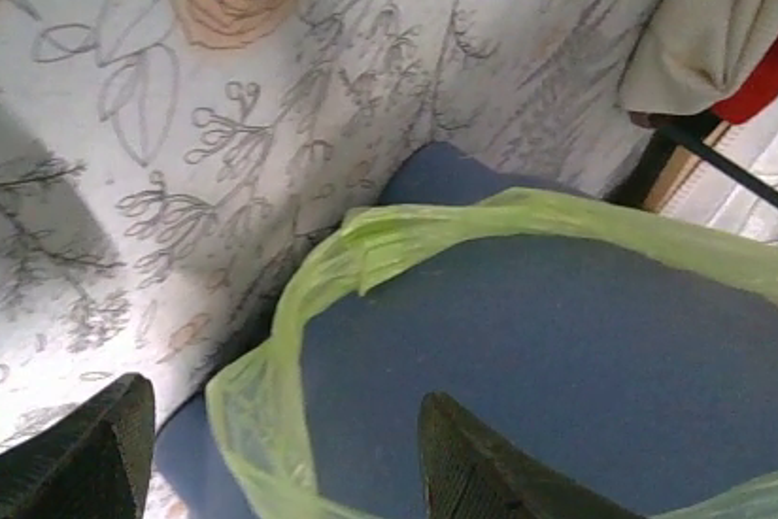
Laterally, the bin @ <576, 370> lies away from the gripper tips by 7.2 cm right.
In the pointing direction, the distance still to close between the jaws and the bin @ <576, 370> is 2.4 cm.
